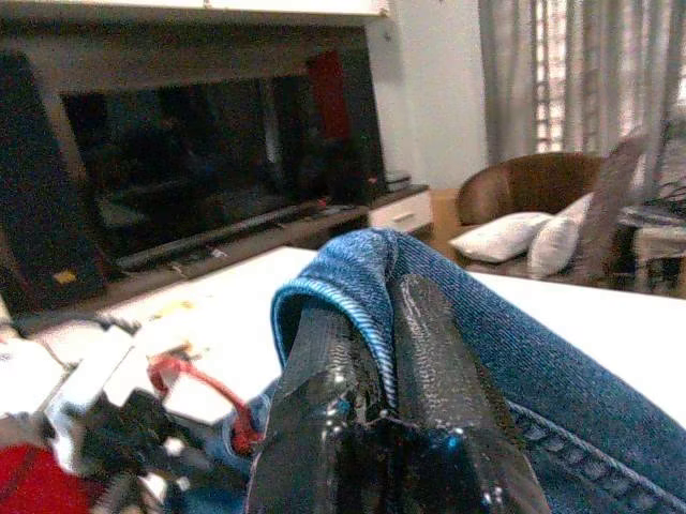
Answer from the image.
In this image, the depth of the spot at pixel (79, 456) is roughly 276 mm.
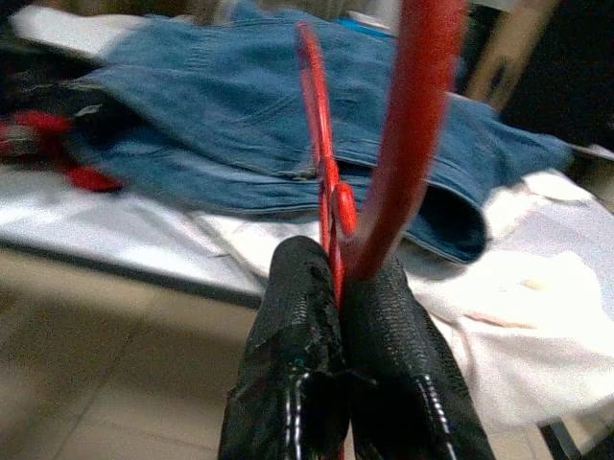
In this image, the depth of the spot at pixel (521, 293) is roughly 276 mm.
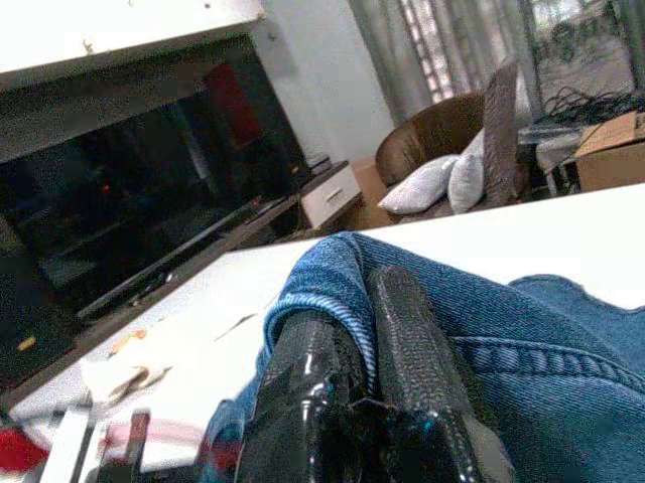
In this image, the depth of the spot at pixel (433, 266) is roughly 107 mm.
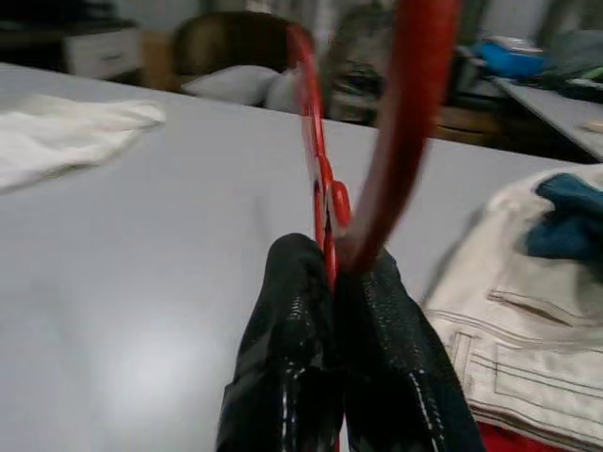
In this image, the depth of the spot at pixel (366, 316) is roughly 62 mm.
